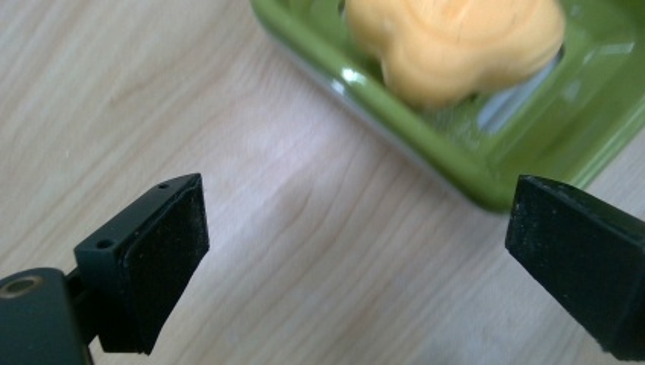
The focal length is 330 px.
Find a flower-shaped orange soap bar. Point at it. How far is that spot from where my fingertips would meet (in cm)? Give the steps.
Where the fingertips would meet: at (350, 204), depth ≈ 11.4 cm
Flower-shaped orange soap bar: at (458, 49), depth ≈ 9.3 cm
Ahead = object depth − fingertip depth = 9.3 − 11.4 = -2.1 cm
Right of the fingertips ≈ 2.9 cm
Down from the fingertips ≈ -4.5 cm
Total distance = √(ahead² + right² + down²) = √((-2.1)² + 2.9² + (-4.5)²) = 5.8 cm
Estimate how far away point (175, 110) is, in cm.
14.9
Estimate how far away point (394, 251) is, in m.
0.14
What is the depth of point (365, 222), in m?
0.14
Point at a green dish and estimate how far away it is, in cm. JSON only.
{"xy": [554, 137], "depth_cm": 11.2}
